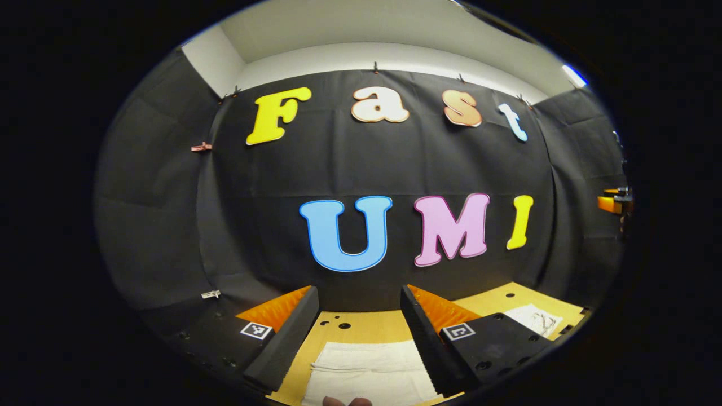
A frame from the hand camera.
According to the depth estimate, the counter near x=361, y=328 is 635 millimeters from the camera.
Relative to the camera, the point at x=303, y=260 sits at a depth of 685 millimeters.
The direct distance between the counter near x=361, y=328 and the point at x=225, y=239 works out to 760 millimeters.
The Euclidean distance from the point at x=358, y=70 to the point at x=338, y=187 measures 733 millimeters.
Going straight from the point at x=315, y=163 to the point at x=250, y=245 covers 490 millimeters.
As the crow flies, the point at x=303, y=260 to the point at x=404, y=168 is 591 millimeters.
